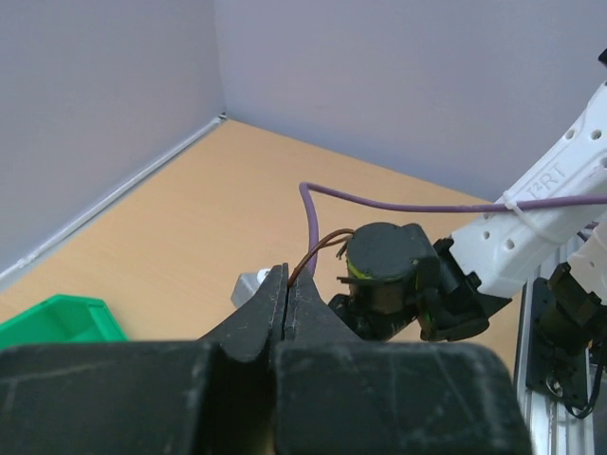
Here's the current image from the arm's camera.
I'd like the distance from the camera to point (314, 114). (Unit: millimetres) 828
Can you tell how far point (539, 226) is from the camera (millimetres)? 284
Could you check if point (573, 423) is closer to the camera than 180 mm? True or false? false
